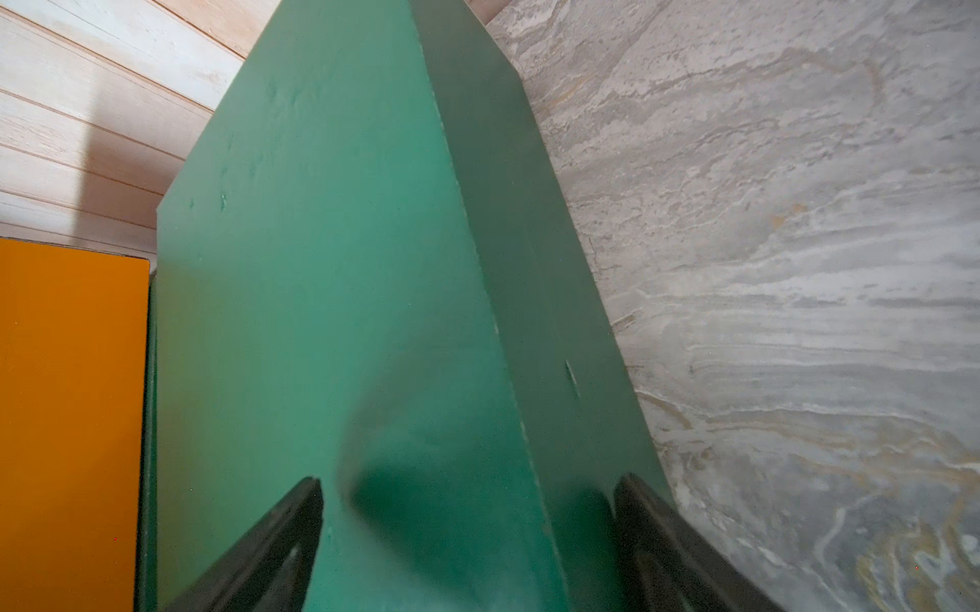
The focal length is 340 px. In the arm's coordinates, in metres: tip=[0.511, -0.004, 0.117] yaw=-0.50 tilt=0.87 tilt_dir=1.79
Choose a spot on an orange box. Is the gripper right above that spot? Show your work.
Orange box: at (73, 296)
Going straight down, the gripper lands at: (474, 497)
Offset right in the picture ≈ -0.304 m
Offset up in the picture ≈ 0.073 m
Picture right, in the arm's axes = (cos(yaw), sin(yaw)) = (cos(-0.50), sin(-0.50)) = (0.878, -0.479)
Picture up, in the arm's axes = (-sin(yaw), cos(yaw)) = (0.479, 0.878)
Move = offset right · picture right + offset up · picture up = -0.304 · (0.878, -0.479) + 0.073 · (0.479, 0.878) = (-0.232, 0.210) m
Goal = tip + move = (0.511, -0.004) + (-0.232, 0.210) = (0.279, 0.206) m
Distance to move = √((-0.232)² + 0.210²) = 0.313 m
Lined up (within 0.02 m)? 0.313 ≥ 0.02, so no
